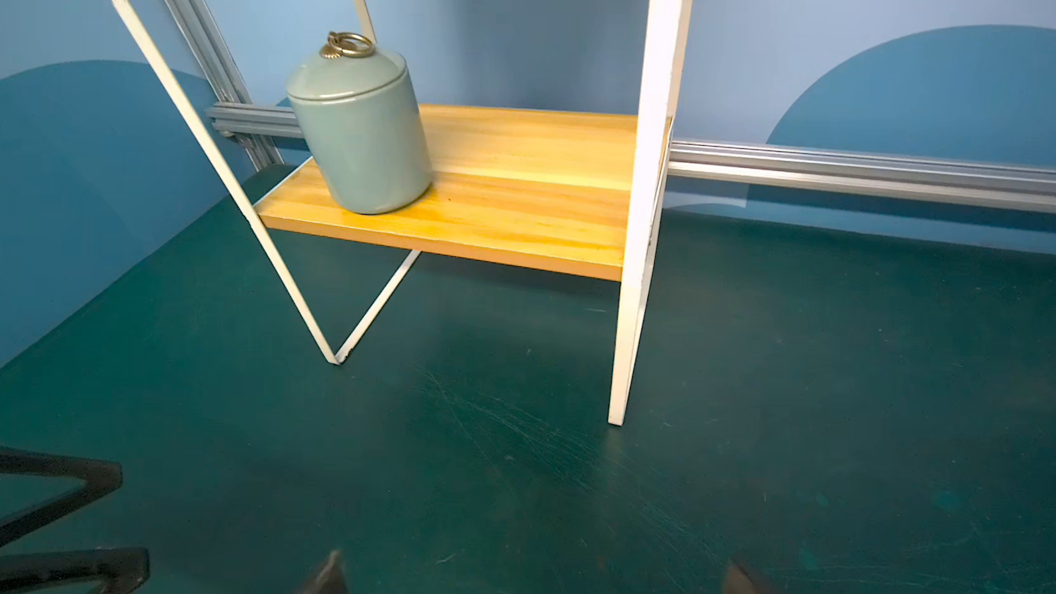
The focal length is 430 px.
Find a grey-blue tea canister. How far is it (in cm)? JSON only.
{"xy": [351, 86], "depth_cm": 25.8}
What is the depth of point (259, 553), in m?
0.33
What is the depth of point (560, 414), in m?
0.39
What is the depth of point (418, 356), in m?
0.45
